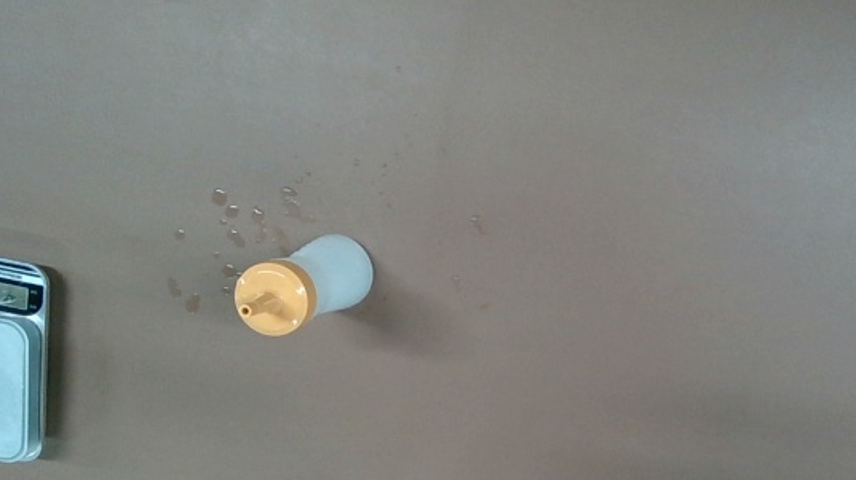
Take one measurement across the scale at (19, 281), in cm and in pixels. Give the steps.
Actual size ≈ 19.5 cm
Opposite edges: (21, 262), (21, 460)
Apparent size = 460 − 262 = 198 px
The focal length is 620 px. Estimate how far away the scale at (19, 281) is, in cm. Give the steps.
Depth = focal length × actual size ÷ apparent size = 620 × 19.5 ÷ 198 = 61.1 cm
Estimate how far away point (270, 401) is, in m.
0.623
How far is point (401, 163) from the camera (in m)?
0.568
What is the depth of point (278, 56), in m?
0.550
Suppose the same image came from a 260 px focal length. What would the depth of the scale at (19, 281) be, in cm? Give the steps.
Depth = focal length × actual size ÷ apparent size = 260 × 19.5 ÷ 198 = 25.6 cm
